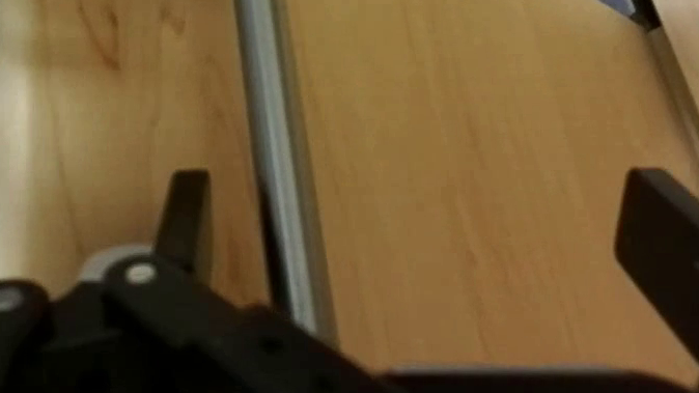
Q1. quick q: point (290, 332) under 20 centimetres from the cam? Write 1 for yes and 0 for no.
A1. 1

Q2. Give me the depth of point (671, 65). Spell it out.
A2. forty-nine centimetres

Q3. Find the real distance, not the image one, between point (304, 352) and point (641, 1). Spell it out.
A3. fifty centimetres

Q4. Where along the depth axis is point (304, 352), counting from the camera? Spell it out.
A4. nine centimetres

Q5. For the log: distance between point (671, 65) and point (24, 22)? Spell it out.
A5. forty-four centimetres

